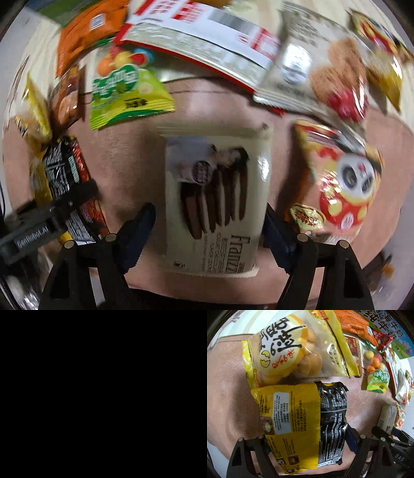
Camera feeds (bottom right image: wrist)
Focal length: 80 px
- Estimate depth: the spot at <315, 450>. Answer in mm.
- It's about 72 mm away.
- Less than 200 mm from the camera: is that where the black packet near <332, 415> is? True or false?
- true
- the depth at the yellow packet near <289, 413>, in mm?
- The depth is 62 mm.
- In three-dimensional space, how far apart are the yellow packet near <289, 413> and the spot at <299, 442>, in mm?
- Just about 31 mm.
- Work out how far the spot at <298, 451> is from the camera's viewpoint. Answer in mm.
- 68 mm or so.
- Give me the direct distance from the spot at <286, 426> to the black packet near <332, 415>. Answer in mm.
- Approximately 44 mm.
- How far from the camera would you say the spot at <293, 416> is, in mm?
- It's 63 mm away.
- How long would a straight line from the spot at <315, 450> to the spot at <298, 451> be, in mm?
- I get 18 mm.
